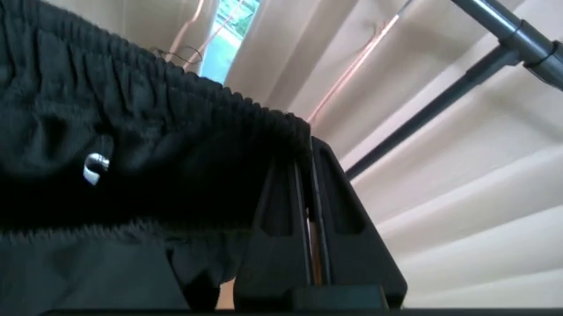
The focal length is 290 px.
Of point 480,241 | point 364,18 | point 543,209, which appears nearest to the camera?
point 364,18

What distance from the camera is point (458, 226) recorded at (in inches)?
29.79

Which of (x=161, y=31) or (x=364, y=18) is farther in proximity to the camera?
(x=161, y=31)

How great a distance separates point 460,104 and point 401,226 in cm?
40.8

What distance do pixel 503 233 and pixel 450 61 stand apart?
1.566ft

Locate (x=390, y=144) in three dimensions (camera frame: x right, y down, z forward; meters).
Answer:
(0.171, -0.023, 0.448)

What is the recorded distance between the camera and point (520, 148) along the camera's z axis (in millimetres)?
552

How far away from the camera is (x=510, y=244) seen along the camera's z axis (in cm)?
72.1

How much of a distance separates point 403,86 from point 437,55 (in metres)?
0.09

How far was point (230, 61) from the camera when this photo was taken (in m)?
0.74

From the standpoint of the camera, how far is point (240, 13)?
65.3 centimetres

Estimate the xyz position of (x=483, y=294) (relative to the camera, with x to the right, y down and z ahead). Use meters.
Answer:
(0.636, 0.424, 0.893)

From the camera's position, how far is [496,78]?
0.54 metres

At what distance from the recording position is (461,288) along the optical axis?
923mm

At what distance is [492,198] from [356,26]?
0.51m

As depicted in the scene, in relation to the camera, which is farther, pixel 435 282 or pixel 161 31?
pixel 435 282

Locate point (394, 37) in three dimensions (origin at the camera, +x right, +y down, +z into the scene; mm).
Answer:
(226, -241, 565)

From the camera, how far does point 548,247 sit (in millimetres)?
678

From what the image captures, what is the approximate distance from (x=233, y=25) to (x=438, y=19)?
1.427 feet

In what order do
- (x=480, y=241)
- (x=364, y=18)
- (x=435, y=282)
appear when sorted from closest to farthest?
(x=364, y=18)
(x=480, y=241)
(x=435, y=282)

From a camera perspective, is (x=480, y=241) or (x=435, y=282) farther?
(x=435, y=282)

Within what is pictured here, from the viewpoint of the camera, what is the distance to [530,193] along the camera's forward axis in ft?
2.01

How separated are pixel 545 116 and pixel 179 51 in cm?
85.2
